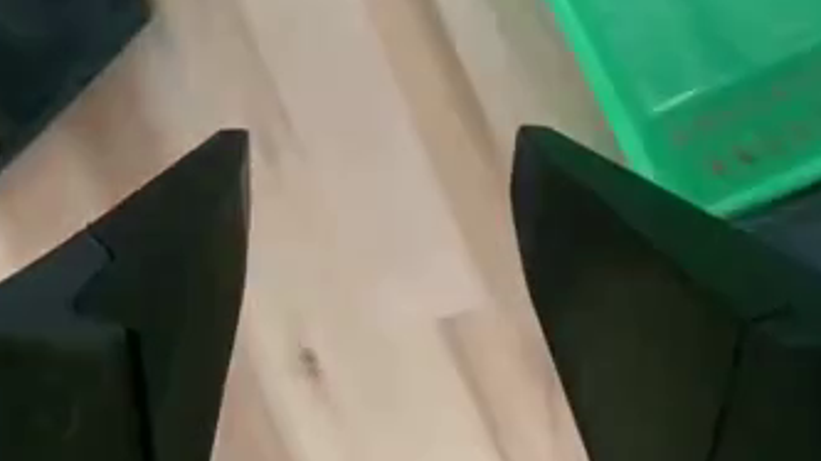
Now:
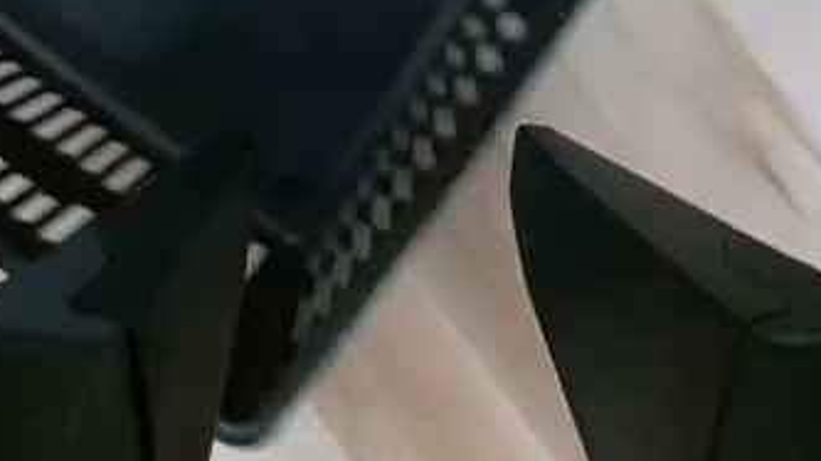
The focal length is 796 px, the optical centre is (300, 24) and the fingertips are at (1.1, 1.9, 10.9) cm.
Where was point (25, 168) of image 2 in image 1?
out of view
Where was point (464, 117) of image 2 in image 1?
[94, 68]
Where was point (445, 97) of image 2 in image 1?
[96, 68]
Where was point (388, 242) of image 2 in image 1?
[48, 118]
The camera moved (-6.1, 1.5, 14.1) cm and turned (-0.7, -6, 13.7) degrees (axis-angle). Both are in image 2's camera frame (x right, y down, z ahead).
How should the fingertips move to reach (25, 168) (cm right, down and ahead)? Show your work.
Match in image 1: out of view, so can't triangulate
Depth ≈ 17.3 cm
Right of the camera = (x - centre x) · depth / focal length = (25 - 300) · 17.3 / 796 = -6.0 cm
Down from the camera = (y - centre y) · depth / focal length = (168 - 24) · 17.3 / 796 = 3.1 cm
From the fingertips = (right, down, depth) - fingertips = (-6.0, 3.1, 17.3) - (1.1, 1.9, 10.9) = (-7.1, 1.2, 6.4) cm
Between the fingers? no
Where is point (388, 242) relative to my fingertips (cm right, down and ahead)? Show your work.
Match in image 1: (48, 118)
Lens distortion: small
Corrected for the turn = (48, 118) rotated by (0.7, 6, -13.7) degrees = (164, 152)
Parallax in x = 164 - 388 = -224 px
Pixels from centre = 164 - 300 = -136 px
Depth = (focal length · move right - pixels from centre · move ahead) / parallax = (796 · (-6.1) - (-136) · 14.1) / (-224) = (-4855.6 - (-1917.6)) / (-224) = -2938 / (-224) = 13.1 cm
Right of the camera = (x - centre x) · depth / focal length = (388 - 300) · 13.1 / 796 = 1.4 cm
Down from the camera = (y - centre y) · depth / focal length = (242 - 24) · 13.1 / 796 = 3.6 cm
From the fingertips = (right, down, depth) - fingertips = (1.4, 3.6, 13.1) - (1.1, 1.9, 10.9) = (0.3, 1.7, 2.2) cm
Between the fingers? no
